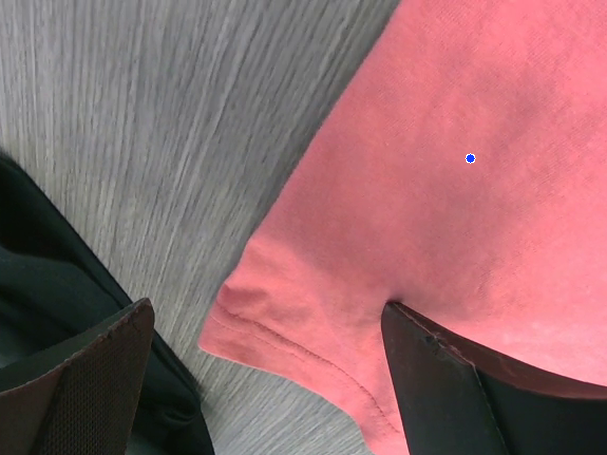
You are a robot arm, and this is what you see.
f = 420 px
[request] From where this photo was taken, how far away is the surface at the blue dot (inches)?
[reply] 4.5 inches
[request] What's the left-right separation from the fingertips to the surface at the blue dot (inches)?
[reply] right 2.2 inches
